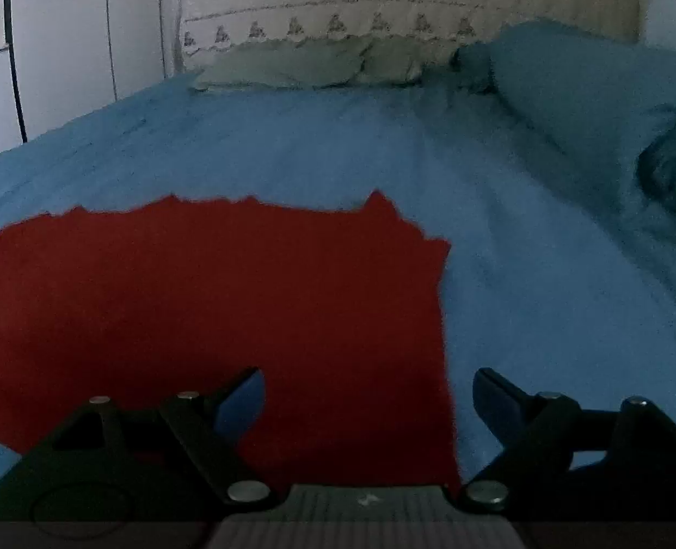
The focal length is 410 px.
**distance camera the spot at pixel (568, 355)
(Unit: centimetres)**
Approx. 20.3 centimetres

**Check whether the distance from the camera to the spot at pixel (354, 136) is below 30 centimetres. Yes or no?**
No

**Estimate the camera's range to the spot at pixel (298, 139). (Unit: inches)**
Approx. 23.9 inches

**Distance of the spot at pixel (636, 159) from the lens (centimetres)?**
Approx. 29.5 centimetres

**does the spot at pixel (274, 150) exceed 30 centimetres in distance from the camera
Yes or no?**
Yes

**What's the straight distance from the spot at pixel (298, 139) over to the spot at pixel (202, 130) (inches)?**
Approx. 8.5 inches

